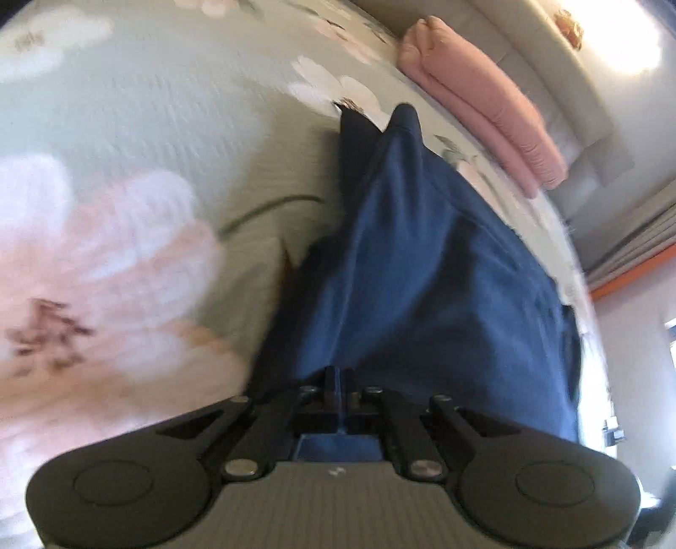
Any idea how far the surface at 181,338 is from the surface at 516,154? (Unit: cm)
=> 95.8
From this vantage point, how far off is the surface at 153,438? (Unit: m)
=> 0.063
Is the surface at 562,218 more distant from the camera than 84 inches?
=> no
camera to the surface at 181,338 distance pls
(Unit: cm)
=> 13.9
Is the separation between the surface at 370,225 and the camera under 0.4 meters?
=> yes
